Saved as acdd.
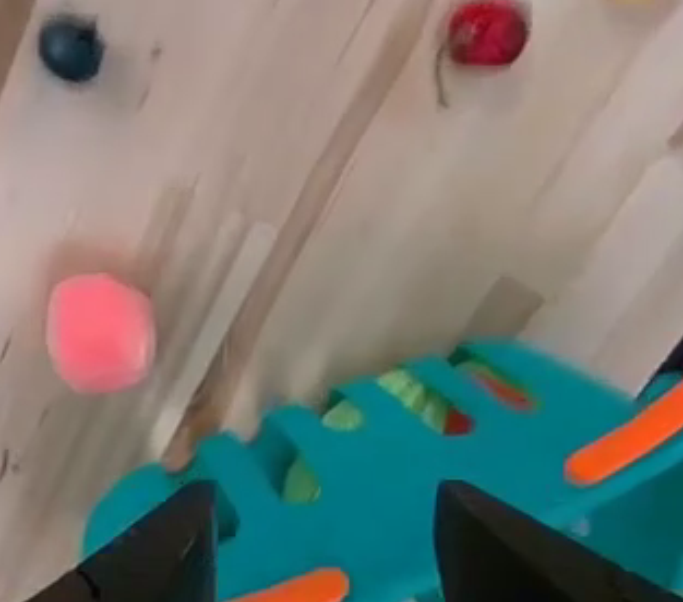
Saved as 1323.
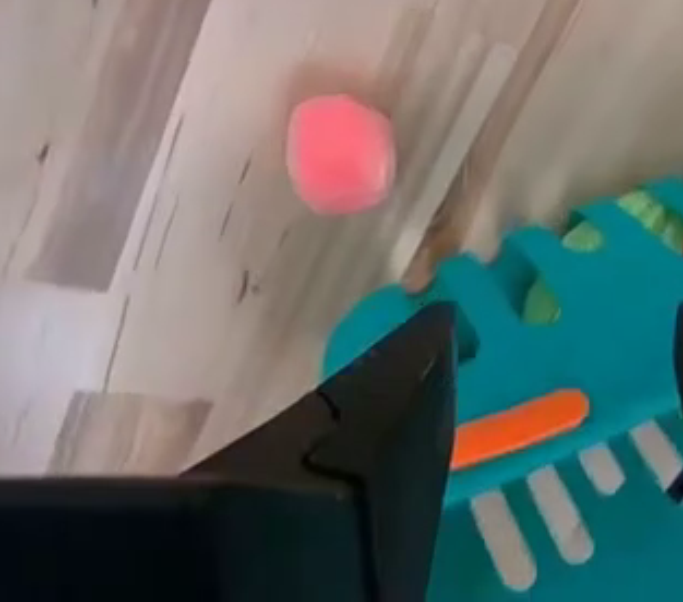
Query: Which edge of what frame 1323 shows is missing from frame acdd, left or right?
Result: Left.
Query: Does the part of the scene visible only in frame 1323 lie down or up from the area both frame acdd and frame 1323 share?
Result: Down.
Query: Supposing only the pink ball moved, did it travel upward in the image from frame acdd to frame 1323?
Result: Yes.
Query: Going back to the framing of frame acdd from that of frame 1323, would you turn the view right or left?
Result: Right.
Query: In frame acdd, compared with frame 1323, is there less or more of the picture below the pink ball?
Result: Less.
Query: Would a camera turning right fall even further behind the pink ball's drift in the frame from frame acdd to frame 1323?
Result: No.
